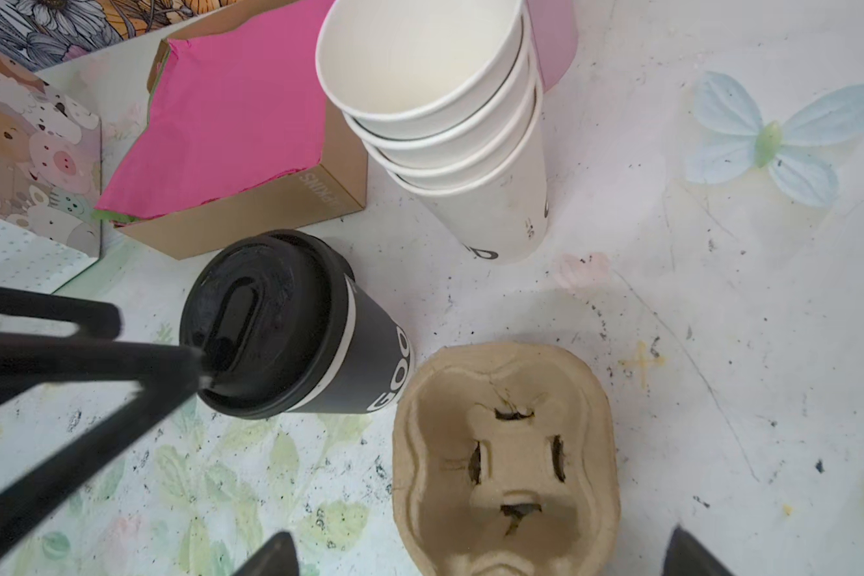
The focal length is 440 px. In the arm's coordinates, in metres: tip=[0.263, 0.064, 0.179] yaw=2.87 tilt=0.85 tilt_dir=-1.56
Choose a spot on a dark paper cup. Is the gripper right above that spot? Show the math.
Dark paper cup: at (367, 365)
Spot straight below the gripper: (568, 504)
Offset right in the picture ≈ -0.100 m
Offset up in the picture ≈ 0.065 m
Picture right, in the arm's axes = (cos(yaw), sin(yaw)) = (cos(2.87), sin(2.87)) = (-0.963, 0.268)
Picture up, in the arm's axes = (-sin(yaw), cos(yaw)) = (-0.268, -0.963)
Move = offset right × picture right + offset up × picture up = -0.100 × (-0.963, 0.268) + 0.065 × (-0.268, -0.963) = (0.079, -0.089) m
Goal = tip + move = (0.263, 0.064) + (0.079, -0.089) = (0.342, -0.025) m
Length of the move = √(0.079² + (-0.089)²) = 0.119 m
Lined up (within 0.02 m)? 0.119 ≥ 0.02, so no
